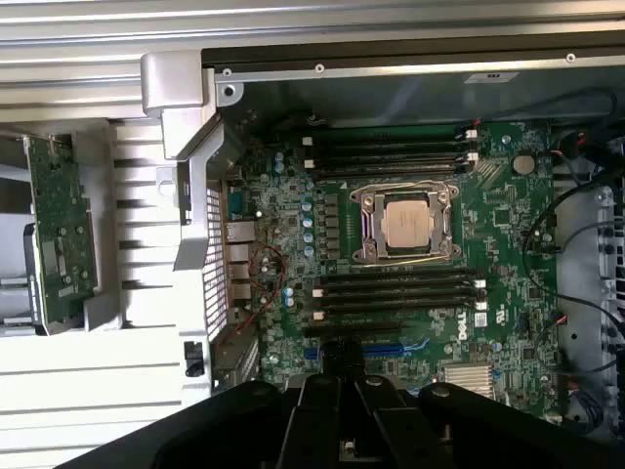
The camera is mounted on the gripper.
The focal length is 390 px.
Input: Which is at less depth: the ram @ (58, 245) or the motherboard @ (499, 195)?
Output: ram
